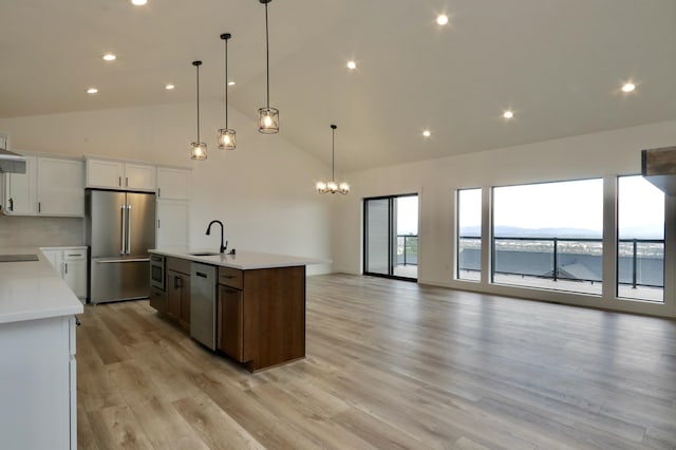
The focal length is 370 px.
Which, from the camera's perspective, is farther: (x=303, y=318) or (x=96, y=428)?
(x=303, y=318)

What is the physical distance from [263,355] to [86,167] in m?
4.49

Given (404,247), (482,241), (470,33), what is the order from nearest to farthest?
1. (470,33)
2. (482,241)
3. (404,247)

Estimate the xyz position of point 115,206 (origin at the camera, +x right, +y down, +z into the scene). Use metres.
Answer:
(-3.44, -0.29, 5.73)

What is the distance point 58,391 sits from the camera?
148cm

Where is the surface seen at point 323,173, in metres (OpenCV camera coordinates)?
(-0.36, -1.31, 9.48)

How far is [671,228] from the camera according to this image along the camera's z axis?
5.13 m

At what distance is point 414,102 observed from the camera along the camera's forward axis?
237 inches

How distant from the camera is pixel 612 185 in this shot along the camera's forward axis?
556cm

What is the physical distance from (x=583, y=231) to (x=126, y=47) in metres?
6.86

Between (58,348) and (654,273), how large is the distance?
275 inches

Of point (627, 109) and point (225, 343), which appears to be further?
point (627, 109)

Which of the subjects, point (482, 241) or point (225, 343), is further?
point (482, 241)

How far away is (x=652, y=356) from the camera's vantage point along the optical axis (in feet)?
11.5

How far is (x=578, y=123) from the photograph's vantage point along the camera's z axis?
18.0 feet

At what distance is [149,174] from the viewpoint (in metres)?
6.12

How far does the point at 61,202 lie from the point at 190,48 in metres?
3.25

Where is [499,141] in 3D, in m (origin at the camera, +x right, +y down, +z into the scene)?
(2.80, -1.46, 6.46)

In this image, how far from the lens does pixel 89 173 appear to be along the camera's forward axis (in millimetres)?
5551

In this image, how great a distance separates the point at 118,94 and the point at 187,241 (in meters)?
2.53

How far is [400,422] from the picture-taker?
2312 millimetres

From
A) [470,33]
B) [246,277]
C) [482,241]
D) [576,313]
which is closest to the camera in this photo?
[246,277]

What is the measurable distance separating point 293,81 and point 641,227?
19.3ft
